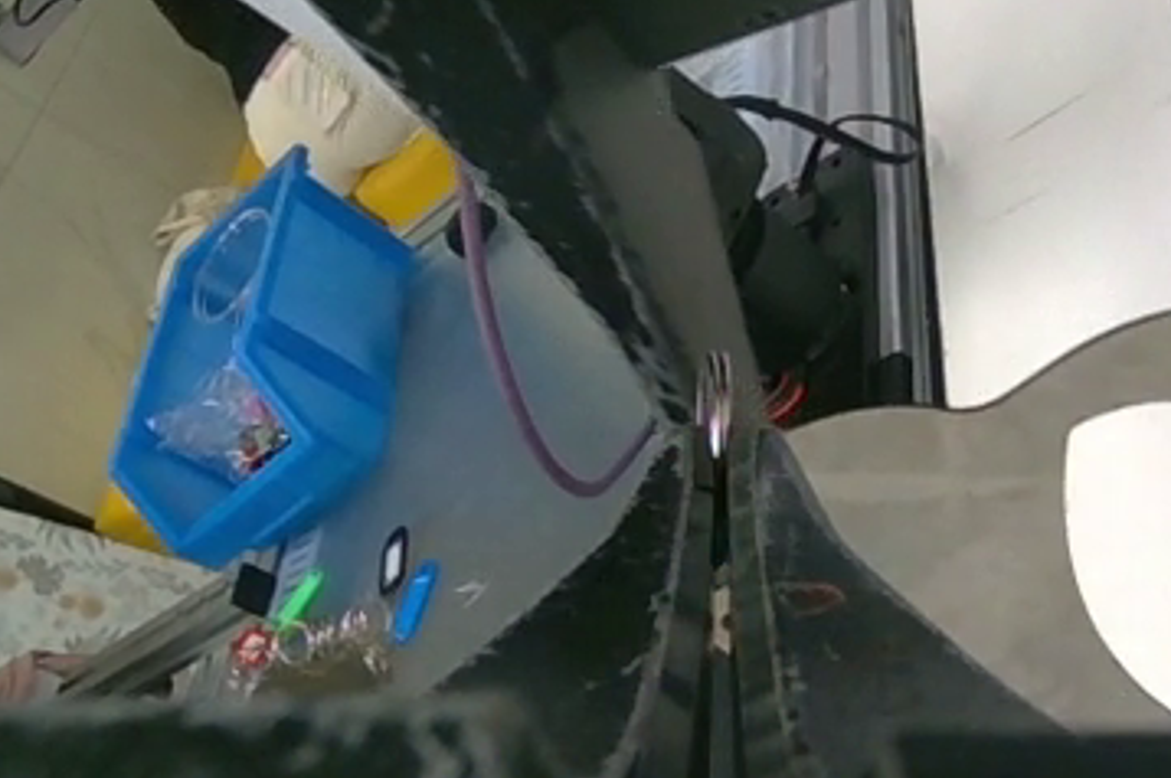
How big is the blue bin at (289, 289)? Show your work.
Actual size ≈ 25.5 cm
Opposite edges: (210, 563), (333, 194)
Size in pixels = √((333 - 210)² + (563 - 194)²) = 389 px
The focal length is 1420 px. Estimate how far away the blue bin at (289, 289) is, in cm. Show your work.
Depth = focal length · actual size / size in pixels = 1420 · 25.5 / 389 = 93.1 cm
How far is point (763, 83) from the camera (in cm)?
78.3
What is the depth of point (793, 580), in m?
0.098
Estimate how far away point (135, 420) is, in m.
0.920
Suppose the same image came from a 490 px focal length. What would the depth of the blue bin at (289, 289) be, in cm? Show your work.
Depth = focal length · actual size / size in pixels = 490 · 25.5 / 389 = 32.1 cm
